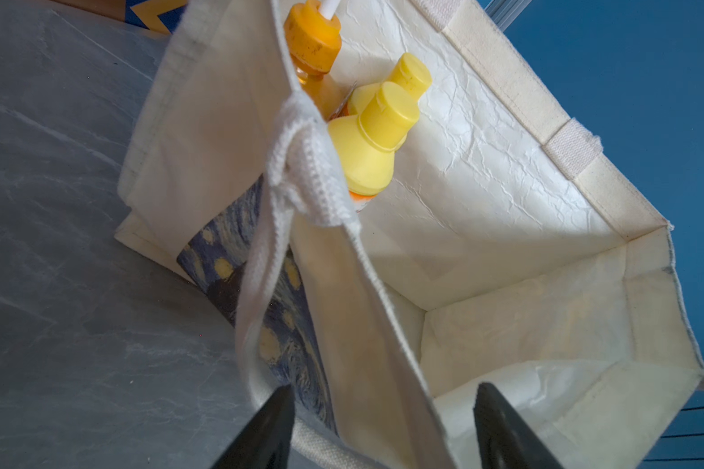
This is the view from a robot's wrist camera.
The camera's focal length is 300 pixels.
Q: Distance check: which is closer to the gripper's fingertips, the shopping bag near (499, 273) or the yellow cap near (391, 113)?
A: The yellow cap.
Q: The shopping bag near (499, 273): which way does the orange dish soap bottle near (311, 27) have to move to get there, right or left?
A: Right.
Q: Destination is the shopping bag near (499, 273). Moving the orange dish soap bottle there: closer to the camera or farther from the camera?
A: Farther.
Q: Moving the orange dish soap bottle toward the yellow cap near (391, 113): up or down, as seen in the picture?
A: Down.
